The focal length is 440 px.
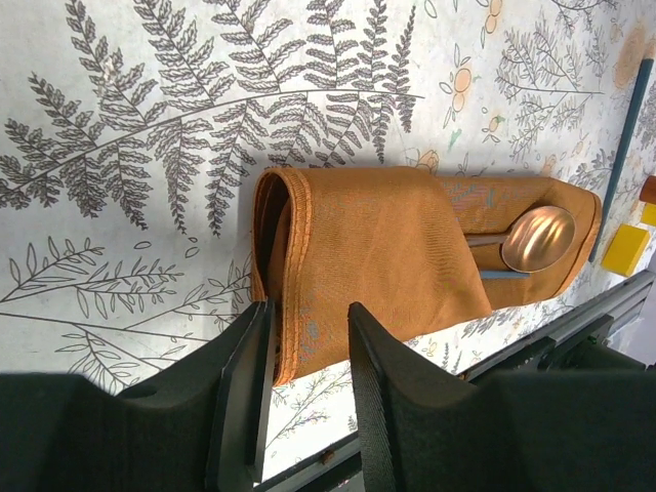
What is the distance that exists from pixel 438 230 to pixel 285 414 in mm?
112

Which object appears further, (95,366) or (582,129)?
(582,129)

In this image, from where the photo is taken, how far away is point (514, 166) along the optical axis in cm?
27.4

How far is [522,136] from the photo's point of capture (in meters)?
0.27

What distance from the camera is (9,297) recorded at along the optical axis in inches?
4.44

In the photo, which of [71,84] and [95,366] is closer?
[71,84]

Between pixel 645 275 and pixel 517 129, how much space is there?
60.2 centimetres

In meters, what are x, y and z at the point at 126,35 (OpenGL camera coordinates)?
(-0.051, 0.054, -0.111)

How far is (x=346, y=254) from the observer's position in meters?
0.17

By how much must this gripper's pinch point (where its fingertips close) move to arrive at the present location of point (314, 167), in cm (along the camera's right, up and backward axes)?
(0.1, 5.0, -1.8)

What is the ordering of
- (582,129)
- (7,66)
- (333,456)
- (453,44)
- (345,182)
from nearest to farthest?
(7,66)
(345,182)
(453,44)
(333,456)
(582,129)

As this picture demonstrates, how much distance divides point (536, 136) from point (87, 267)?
26.3 cm

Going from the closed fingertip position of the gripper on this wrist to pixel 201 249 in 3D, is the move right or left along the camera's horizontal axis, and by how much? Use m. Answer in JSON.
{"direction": "left", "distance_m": 0.036}

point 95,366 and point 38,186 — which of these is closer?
point 38,186

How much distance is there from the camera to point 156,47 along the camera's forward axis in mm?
116

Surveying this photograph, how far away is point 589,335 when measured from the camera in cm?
52.2

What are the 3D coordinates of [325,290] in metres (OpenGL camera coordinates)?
(-0.001, -0.017, -0.165)

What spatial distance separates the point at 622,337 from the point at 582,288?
1.065 ft

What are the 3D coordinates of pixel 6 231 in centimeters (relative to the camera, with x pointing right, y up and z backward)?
(-8.1, 0.4, -10.7)

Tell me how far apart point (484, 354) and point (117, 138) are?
0.32 m

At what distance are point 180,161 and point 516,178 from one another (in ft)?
0.65

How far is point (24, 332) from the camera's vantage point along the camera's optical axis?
118 mm

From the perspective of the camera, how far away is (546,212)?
0.28 metres

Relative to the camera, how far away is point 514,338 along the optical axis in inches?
15.11

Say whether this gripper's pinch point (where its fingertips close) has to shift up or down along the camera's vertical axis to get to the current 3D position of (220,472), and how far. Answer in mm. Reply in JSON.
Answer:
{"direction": "down", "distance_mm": 19}

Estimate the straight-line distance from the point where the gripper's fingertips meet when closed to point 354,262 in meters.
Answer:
0.03

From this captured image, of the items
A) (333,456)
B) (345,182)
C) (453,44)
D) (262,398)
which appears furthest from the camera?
(333,456)
